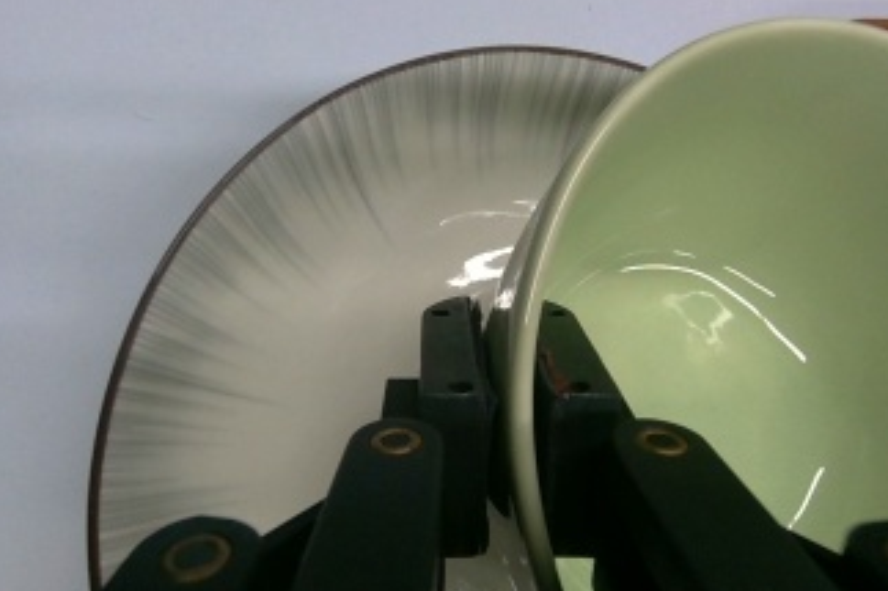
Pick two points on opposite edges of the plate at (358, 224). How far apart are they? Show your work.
True span ≈ 12.9 cm
Opposite edges: (90, 553), (518, 47)
Span in the image = √((518 - 90)² + (553 - 47)²) = 663 px
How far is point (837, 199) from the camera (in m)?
0.119
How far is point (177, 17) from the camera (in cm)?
14.7
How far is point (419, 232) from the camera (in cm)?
14.3
